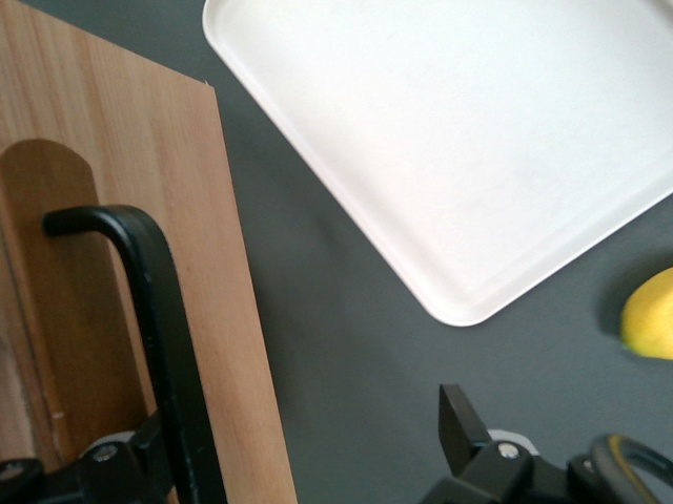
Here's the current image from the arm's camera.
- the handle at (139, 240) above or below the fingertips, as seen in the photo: above
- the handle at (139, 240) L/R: left
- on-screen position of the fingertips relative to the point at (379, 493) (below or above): above
